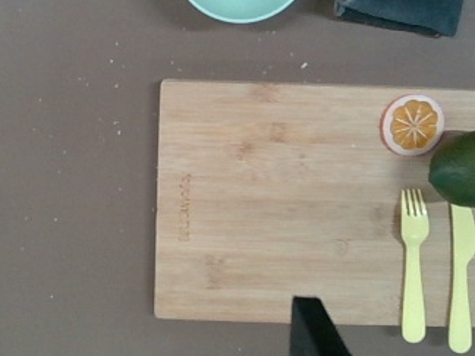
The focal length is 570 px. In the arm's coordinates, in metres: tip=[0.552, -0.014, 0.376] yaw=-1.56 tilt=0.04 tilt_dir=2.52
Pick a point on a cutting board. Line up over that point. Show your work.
Cutting board: at (277, 178)
Going straight down, the gripper lands at: (160, 108)
Error right in the image ≈ 0.109 m
Error up in the image ≈ -0.067 m
Image right, in the arm's axes = (cos(yaw), sin(yaw)) = (cos(-1.56), sin(-1.56)) = (0.011, -1.000)
Image up, in the arm's axes = (-sin(yaw), cos(yaw)) = (1.000, 0.011)
Move = error right × image right + error up × image up = 0.109 × (0.011, -1.000) + (-0.067) × (1.000, 0.011) = (-0.066, -0.110) m
Goal = tip + move = (0.552, -0.014) + (-0.066, -0.110) = (0.486, -0.124) m
Length of the move = √((-0.066)² + (-0.110)²) = 0.128 m
Lined up before the move (within 0.02 m)? 0.128 ≥ 0.02, so no
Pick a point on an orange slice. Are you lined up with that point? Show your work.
Orange slice: at (412, 122)
Going straight down, the gripper lands at: (160, 108)
Error right in the image ≈ 0.230 m
Error up in the image ≈ -0.013 m
Image right, in the arm's axes = (cos(yaw), sin(yaw)) = (cos(-1.56), sin(-1.56)) = (0.011, -1.000)
Image up, in the arm's axes = (-sin(yaw), cos(yaw)) = (1.000, 0.011)
Move = error right × image right + error up × image up = 0.230 × (0.011, -1.000) + (-0.013) × (1.000, 0.011) = (-0.010, -0.230) m
Goal = tip + move = (0.552, -0.014) + (-0.010, -0.230) = (0.542, -0.244) m
Length of the move = √((-0.010)² + (-0.230)²) = 0.230 m
Lined up (within 0.02 m)? 0.230 ≥ 0.02, so no
